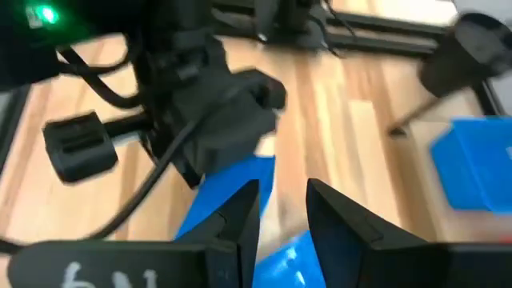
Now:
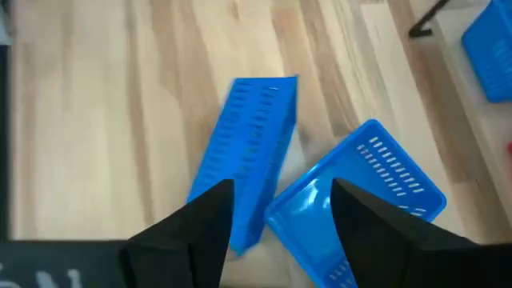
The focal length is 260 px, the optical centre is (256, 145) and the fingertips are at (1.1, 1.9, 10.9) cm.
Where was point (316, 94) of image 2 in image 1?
[299, 170]
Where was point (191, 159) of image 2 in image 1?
[174, 213]
